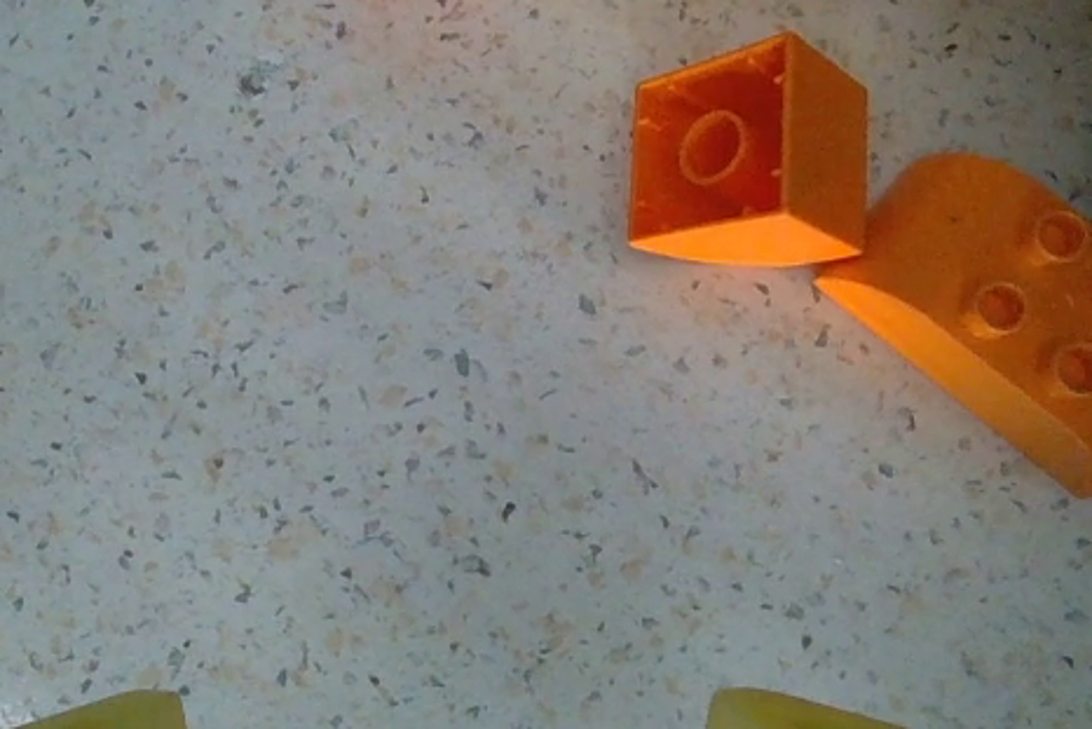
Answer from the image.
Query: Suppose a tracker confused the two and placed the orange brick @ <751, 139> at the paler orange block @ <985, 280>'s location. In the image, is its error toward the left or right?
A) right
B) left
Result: A
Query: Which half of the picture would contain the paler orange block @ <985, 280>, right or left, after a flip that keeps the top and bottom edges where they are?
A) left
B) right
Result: A
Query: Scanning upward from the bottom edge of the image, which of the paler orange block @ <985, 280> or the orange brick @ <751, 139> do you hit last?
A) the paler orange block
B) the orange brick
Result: B
